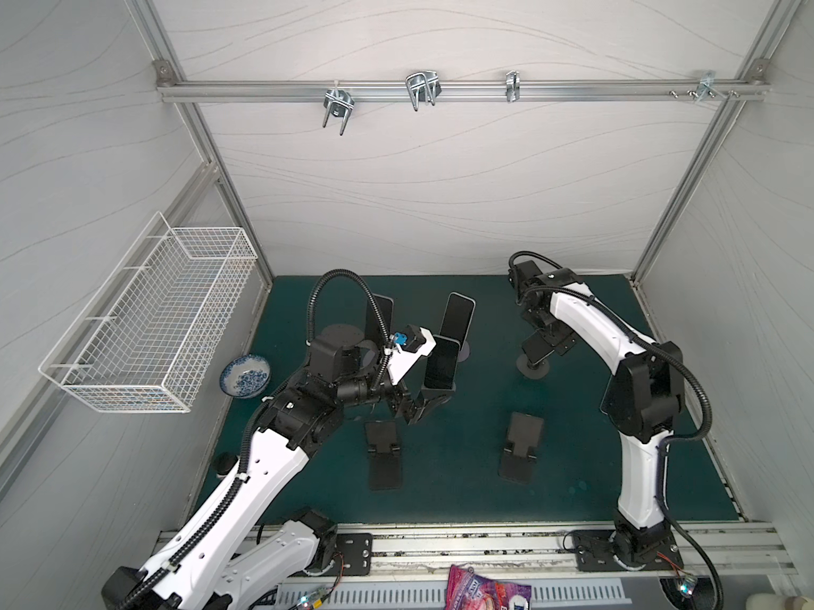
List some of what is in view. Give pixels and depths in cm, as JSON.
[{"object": "back right round stand", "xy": [537, 370], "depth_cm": 103.1}, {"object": "aluminium base rail", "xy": [529, 551], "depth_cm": 76.9}, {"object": "back centre phone", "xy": [459, 310], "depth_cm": 97.2}, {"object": "back left phone", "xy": [379, 317], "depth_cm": 55.1}, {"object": "blue white ceramic bowl", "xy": [252, 372], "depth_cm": 99.8}]
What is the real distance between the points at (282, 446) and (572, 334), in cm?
47.6
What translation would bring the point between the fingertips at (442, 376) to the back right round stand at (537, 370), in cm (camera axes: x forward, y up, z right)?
36.3, -4.5, 25.4
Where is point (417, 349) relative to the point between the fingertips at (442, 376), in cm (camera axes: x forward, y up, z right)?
-9.9, 5.6, -3.6
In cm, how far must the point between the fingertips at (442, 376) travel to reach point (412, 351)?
12.0
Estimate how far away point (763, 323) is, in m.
0.81
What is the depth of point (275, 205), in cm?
107.3
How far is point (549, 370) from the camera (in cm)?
103.4
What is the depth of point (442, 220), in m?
1.10
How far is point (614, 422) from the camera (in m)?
0.59
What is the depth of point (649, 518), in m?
0.64
